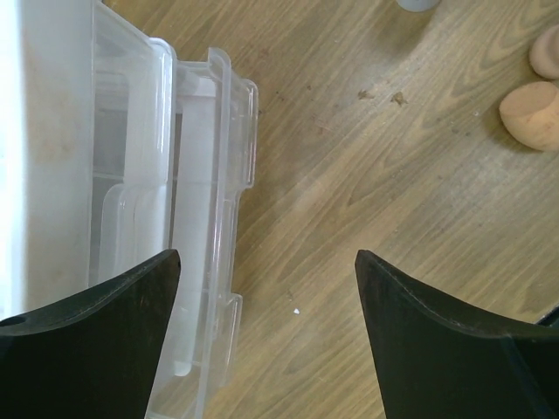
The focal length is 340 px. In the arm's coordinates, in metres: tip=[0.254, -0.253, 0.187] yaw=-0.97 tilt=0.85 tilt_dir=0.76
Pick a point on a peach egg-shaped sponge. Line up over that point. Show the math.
Peach egg-shaped sponge: pixel (528, 109)
Spot straight below the gripper: (308, 225)
Offset right in the picture ≈ 0.165 m
Offset up in the picture ≈ 0.089 m
Picture right, in the arm's axes = (cos(yaw), sin(yaw)) = (cos(-0.97), sin(-0.97)) = (0.565, -0.825)
Picture up, in the arm's axes = (-sin(yaw), cos(yaw)) = (0.825, 0.565)
Move = offset right × picture right + offset up × picture up = 0.165 × (0.565, -0.825) + 0.089 × (0.825, 0.565) = (0.167, -0.086) m
Target = tip + move = (0.254, -0.253) + (0.167, -0.086) = (0.421, -0.339) m
Distance to move = √(0.167² + (-0.086)²) = 0.188 m
Lined up to begin with (within 0.02 m)? 0.188 ≥ 0.02, so no
